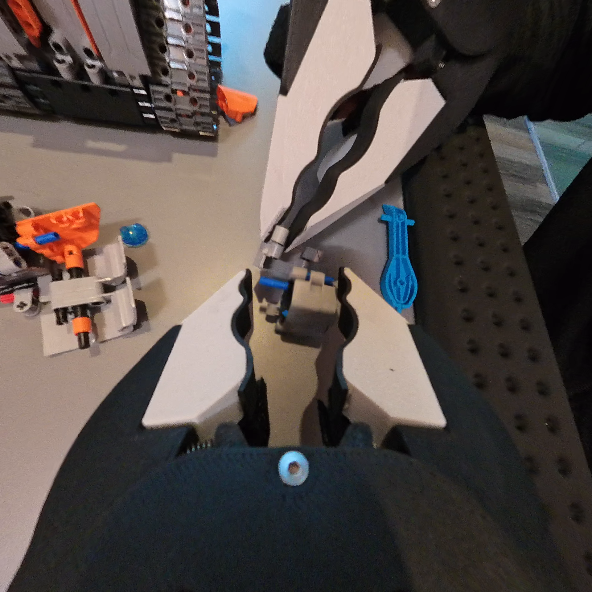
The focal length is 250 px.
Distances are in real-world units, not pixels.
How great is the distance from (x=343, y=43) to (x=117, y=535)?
0.154m

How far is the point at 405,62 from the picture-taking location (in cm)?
11.7

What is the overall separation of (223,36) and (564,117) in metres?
0.372

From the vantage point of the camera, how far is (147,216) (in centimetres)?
17.4

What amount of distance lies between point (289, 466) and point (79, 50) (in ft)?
0.832

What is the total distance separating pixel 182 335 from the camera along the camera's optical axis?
0.284ft

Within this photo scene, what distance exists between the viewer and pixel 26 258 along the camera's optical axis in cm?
14.0

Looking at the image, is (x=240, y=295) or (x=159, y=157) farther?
(x=159, y=157)

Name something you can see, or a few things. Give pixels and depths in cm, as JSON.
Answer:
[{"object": "small brick assembly", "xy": [301, 294], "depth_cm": 12.4}, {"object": "desk", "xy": [198, 198], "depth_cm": 18.7}]

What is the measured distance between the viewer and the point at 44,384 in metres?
0.130

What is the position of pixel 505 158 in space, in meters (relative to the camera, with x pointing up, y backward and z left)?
(0.906, -1.638, -1.380)

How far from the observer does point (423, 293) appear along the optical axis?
0.184 metres

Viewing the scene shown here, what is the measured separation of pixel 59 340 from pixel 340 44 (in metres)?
0.193

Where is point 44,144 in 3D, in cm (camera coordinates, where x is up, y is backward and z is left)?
(10.8, -17.7, 17.9)

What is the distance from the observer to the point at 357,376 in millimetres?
72

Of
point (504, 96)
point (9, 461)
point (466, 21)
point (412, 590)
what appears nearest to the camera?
point (412, 590)

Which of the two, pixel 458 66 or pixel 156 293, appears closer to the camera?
pixel 458 66

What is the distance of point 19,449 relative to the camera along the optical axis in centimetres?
11.9
